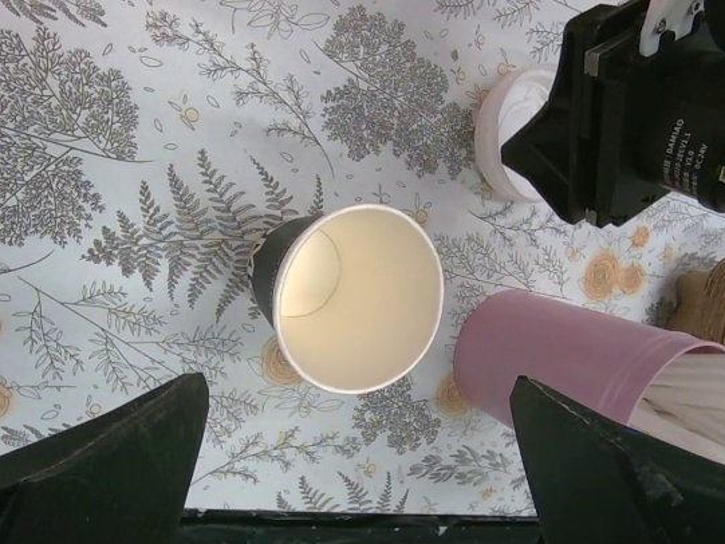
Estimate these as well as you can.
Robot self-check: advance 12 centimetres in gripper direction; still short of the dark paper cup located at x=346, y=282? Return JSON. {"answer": true}
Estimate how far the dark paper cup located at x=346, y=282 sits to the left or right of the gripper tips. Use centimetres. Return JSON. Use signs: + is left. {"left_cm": 1.2}
